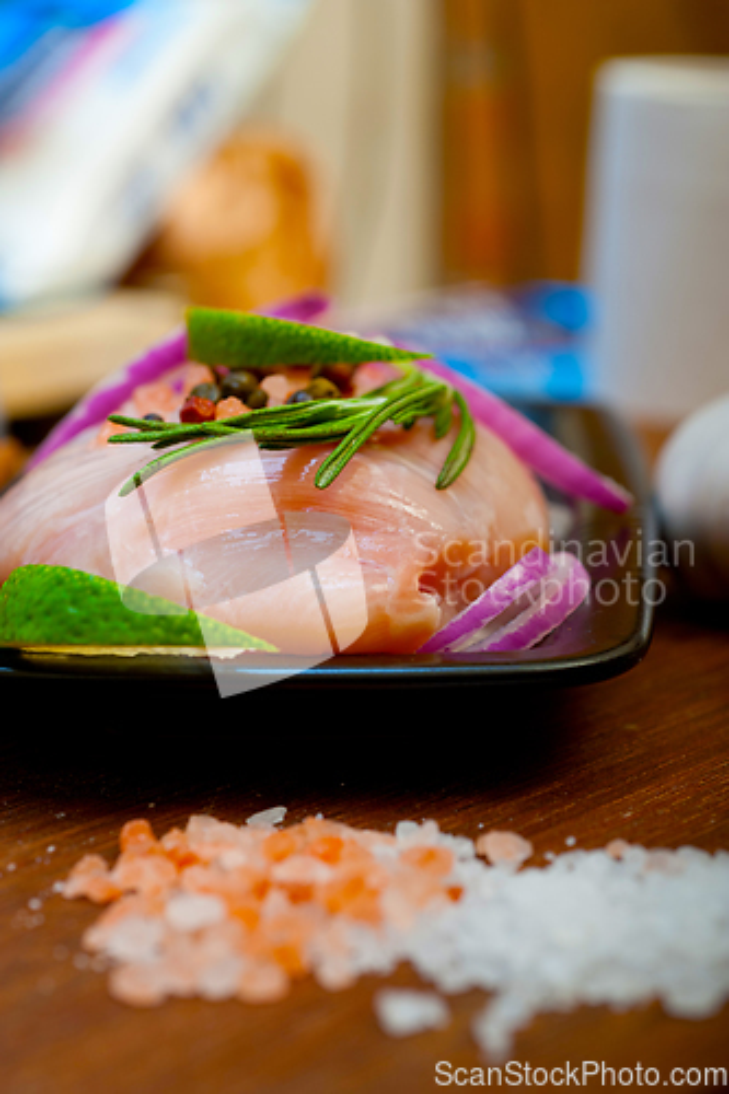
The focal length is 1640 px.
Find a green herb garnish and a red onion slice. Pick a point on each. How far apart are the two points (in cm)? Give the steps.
Green herb garnish: pixel (303, 414), depth ≈ 26.2 cm
Red onion slice: pixel (152, 373), depth ≈ 30.6 cm
Gap in the image plane ≈ 3.2 cm
Depth gap = 30.6 − 26.2 = 4.4 cm
Straight-line distance = √(gap in the image plane² + depth gap²) = √(3.2² + 4.4²) = 5.4 cm
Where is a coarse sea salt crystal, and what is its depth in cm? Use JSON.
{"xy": [410, 1011], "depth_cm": 20.6}
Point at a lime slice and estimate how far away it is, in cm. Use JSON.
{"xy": [276, 342], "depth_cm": 27.6}
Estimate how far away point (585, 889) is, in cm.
22.3
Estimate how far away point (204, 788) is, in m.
0.246
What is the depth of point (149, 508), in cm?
25.8
